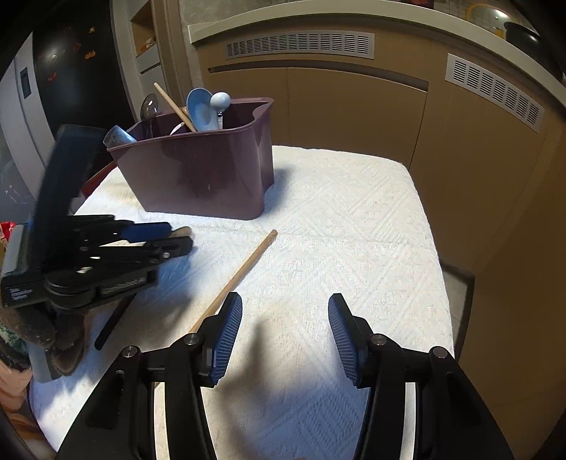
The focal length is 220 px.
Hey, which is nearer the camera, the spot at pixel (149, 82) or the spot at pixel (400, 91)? spot at pixel (400, 91)
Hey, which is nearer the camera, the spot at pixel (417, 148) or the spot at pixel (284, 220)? spot at pixel (284, 220)
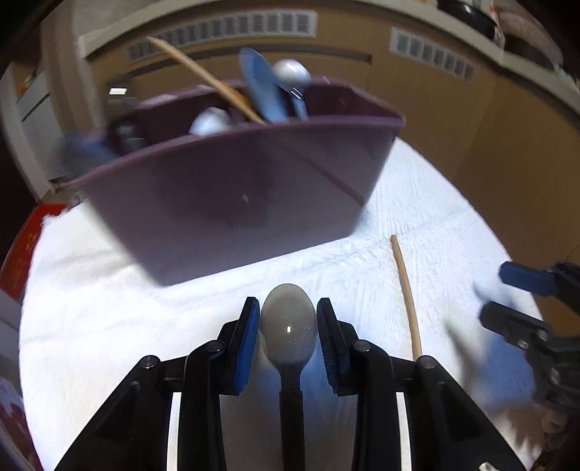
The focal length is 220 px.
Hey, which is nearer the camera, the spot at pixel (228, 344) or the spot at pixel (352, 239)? spot at pixel (228, 344)
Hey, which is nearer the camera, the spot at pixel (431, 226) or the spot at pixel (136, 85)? spot at pixel (431, 226)
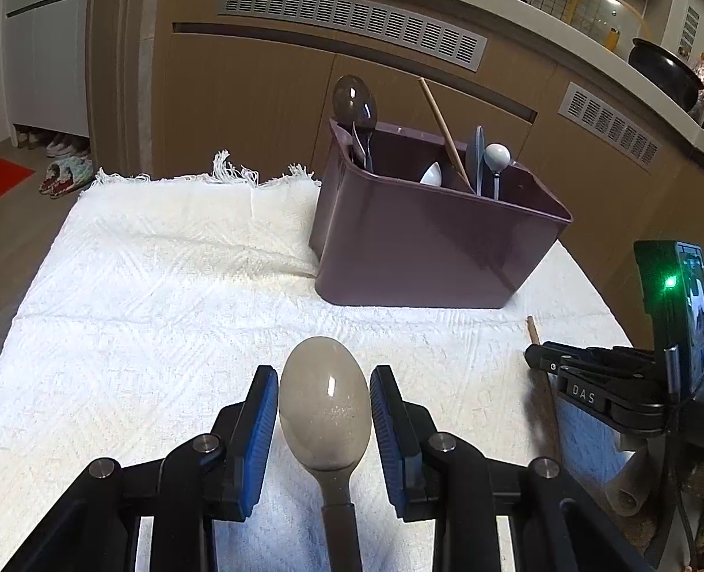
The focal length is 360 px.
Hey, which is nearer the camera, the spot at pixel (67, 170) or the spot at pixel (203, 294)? spot at pixel (203, 294)
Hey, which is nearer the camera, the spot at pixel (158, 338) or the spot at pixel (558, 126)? spot at pixel (158, 338)
